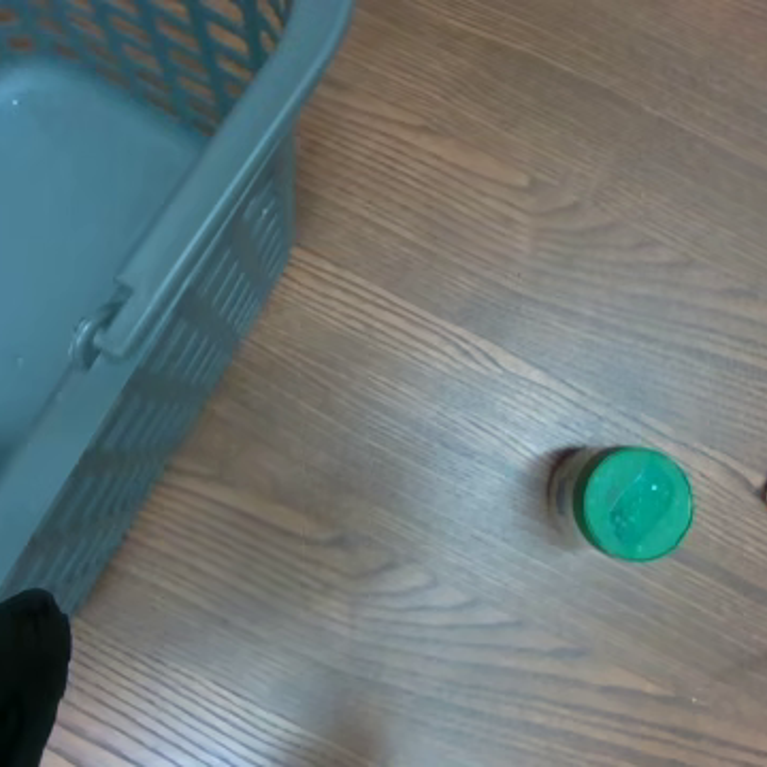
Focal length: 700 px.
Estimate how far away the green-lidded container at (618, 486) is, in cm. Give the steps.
Real size ≈ 6.3 cm
Edges: (621, 448), (621, 559)
Size in pixels = 559 − 448 = 111 px
Depth = focal length × real size / size in pixels = 700 × 6.3 / 111 = 39.7 cm
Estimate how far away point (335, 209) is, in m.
0.48
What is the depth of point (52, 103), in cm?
47.3
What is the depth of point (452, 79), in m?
0.50
